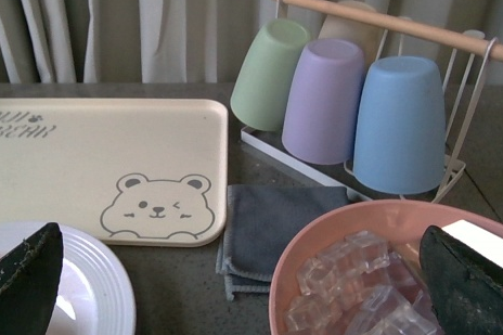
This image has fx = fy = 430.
> Is the gap between the fingertips and the grey cloth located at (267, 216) smaller than 47 cm? Write 1 for yes and 0 for no.
1
> Measured only along the gripper's pointing direction, how far away from the fingertips is the cup rack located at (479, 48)? (Unit: cm)
27.5 cm.
> How far is the cup rack displaced sideways from the gripper fingers? (Unit: cm)
22.0 cm to the right, roughly.
